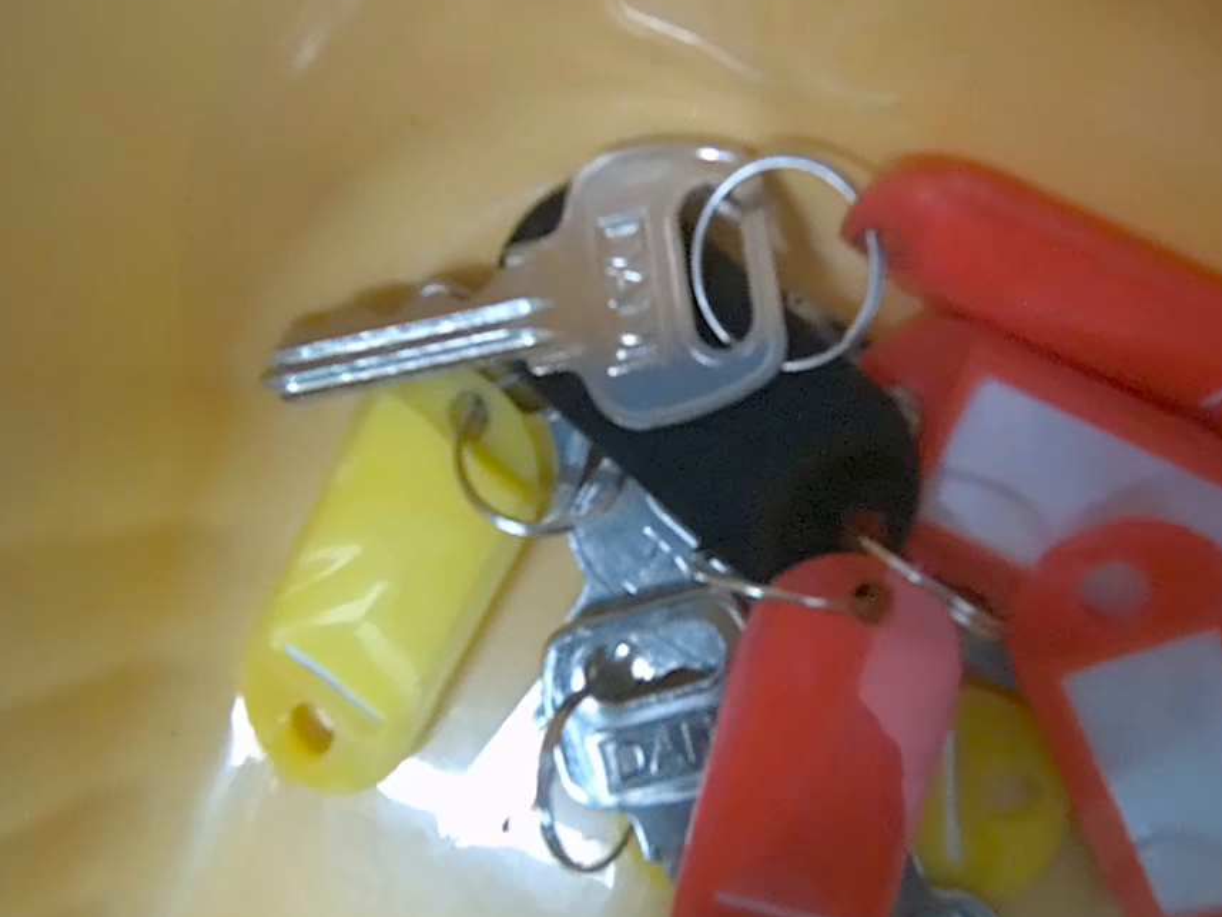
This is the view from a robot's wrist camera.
**Question:** Suppose the image were accidentally flipped horizontally. Would the red oblong tag at 1149,669 then show up to the right or left of the yellow-tagged key at 398,562?
**Answer:** left

**Question:** Which way, right or left in the camera's view, would the red-tagged key at 997,254 move if kicked on the side turned toward the yellow-tagged key at 398,562?
**Answer:** right

